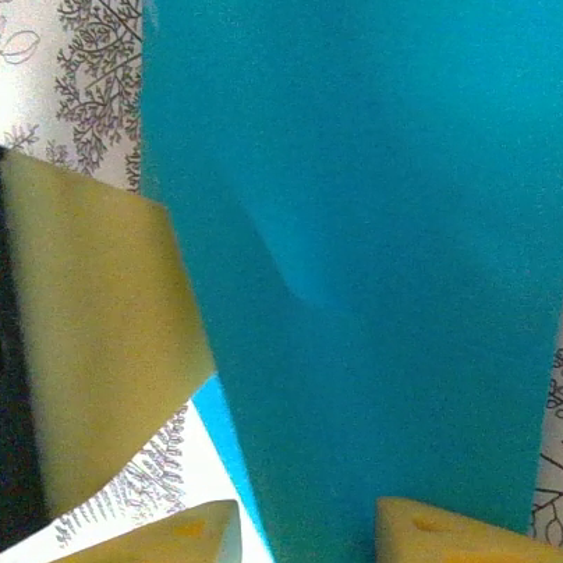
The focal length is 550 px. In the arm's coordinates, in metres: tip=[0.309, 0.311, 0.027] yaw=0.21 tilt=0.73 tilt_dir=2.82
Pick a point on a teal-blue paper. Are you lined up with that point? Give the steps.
Teal-blue paper: at (367, 149)
Going straight down, the gripper lands at: (307, 524)
Error right in the picture ≈ 0.008 m
Error up in the picture ≈ 0.063 m
Picture right, in the arm's axes = (cos(yaw), sin(yaw)) = (cos(0.21), sin(0.21)) = (0.978, 0.208)
Picture up, in the arm's axes = (-sin(yaw), cos(yaw)) = (-0.208, 0.978)
Move = error right · picture right + error up · picture up = 0.008 · (0.978, 0.208) + 0.063 · (-0.208, 0.978) = (-0.005, 0.063) m
New position = tip + move = (0.309, 0.311) + (-0.005, 0.063) = (0.304, 0.374) m
Distance to move = √((-0.005)² + 0.063²) = 0.063 m
Lined up (within 0.02 m)? 0.063 ≥ 0.02, so no
